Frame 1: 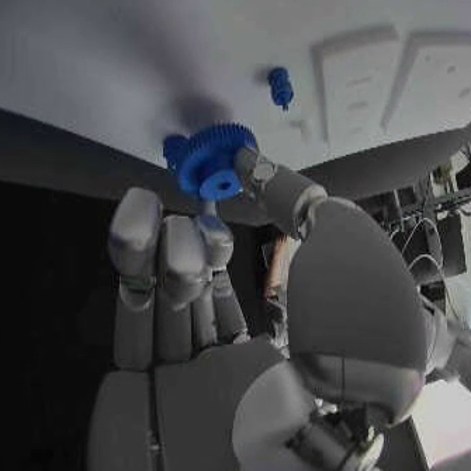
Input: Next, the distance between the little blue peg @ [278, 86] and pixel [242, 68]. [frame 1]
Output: about 2.4 cm
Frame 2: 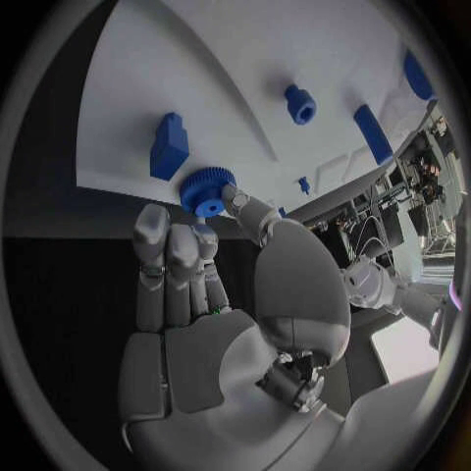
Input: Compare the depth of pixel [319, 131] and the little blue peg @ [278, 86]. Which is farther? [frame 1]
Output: pixel [319, 131]
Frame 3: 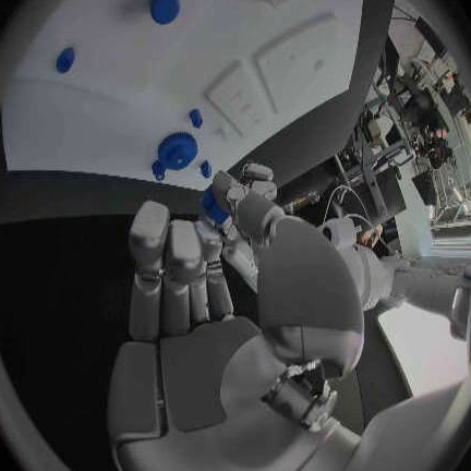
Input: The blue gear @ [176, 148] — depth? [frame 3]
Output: about 18.3 cm
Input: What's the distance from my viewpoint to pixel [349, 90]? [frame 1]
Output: about 10.4 cm
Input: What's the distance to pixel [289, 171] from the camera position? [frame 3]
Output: about 52.8 cm
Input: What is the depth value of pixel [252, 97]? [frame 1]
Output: about 12.0 cm
